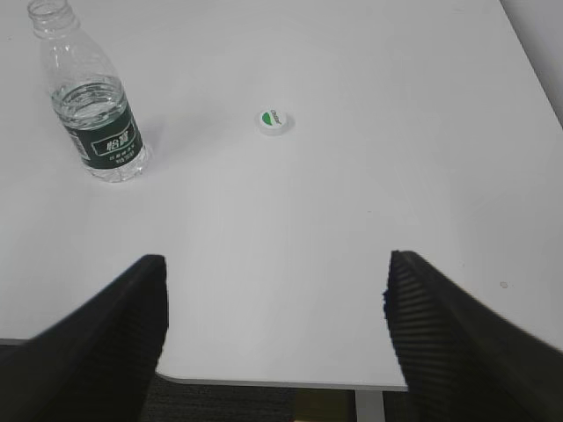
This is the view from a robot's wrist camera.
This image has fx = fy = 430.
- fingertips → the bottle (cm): 30
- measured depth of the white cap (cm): 46
